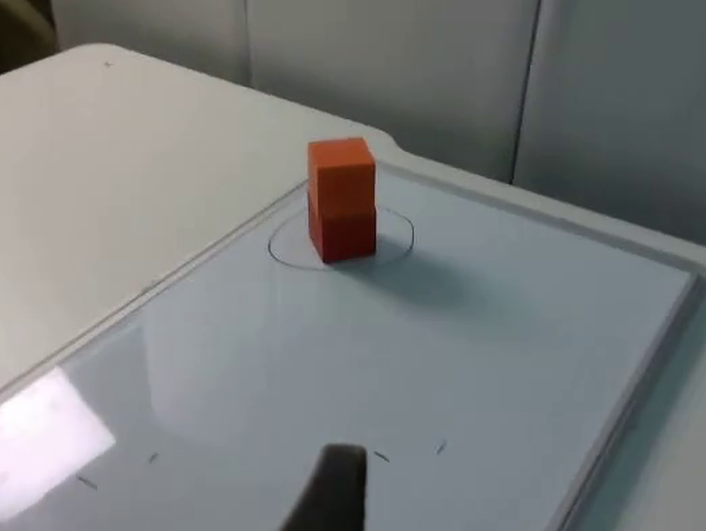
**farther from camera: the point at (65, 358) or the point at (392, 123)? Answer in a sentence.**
I think the point at (392, 123).

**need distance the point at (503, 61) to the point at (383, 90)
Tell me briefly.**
Best guess: 17.2 cm.

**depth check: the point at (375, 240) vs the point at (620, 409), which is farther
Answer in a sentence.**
The point at (375, 240) is deeper.

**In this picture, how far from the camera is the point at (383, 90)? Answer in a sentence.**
That's 99.2 cm.

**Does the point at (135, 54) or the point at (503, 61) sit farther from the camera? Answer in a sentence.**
The point at (135, 54), it's more distant.

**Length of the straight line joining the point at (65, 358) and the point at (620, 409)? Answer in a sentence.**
It's about 40.9 cm.

